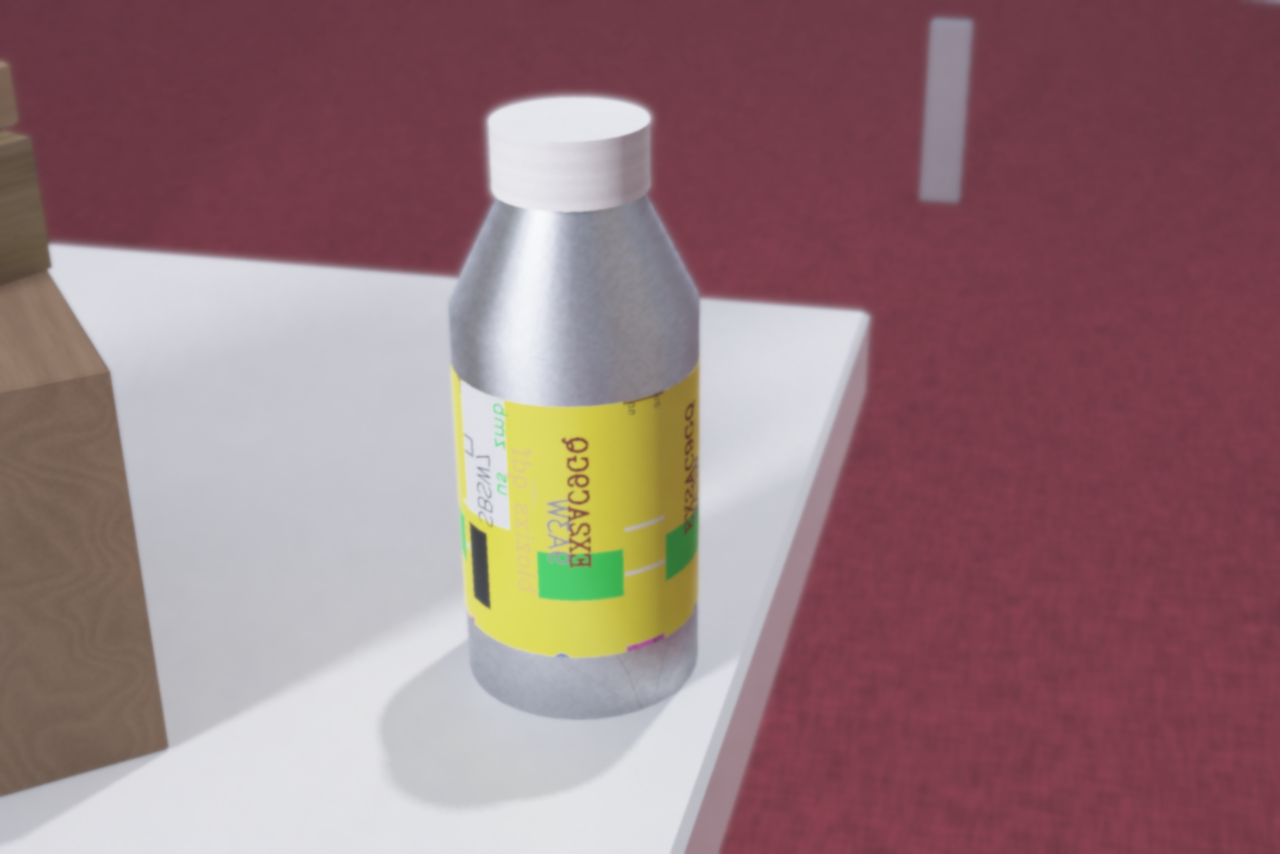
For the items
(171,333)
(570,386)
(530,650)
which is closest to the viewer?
(570,386)

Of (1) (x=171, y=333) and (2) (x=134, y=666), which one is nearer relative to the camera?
(2) (x=134, y=666)

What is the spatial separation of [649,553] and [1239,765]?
4.567 ft

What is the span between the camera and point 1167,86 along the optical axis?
3.741 meters

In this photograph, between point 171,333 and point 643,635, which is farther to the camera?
point 171,333

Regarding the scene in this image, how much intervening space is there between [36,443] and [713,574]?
0.522ft

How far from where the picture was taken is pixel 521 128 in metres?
0.314

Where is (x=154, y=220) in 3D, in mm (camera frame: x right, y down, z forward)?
(-841, -358, 2998)

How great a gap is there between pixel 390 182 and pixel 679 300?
292.4cm

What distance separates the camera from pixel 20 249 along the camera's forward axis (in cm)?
34.4

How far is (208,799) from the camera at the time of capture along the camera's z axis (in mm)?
327

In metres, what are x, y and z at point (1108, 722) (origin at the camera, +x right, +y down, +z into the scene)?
(0.446, 0.281, 1.647)

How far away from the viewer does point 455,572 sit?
402 millimetres

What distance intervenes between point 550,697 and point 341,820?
4.9cm

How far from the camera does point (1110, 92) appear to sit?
3701 millimetres

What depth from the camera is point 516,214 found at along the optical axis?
0.317 metres

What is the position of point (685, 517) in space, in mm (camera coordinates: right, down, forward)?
(9, 18, 343)

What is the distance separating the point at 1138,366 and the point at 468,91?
184.1 cm

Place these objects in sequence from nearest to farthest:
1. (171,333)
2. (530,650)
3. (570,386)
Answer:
(570,386), (530,650), (171,333)

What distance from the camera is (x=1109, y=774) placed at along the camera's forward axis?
1575mm

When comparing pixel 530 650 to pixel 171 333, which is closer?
pixel 530 650

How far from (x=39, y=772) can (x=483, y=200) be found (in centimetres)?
279.6

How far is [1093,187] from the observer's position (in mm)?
3116
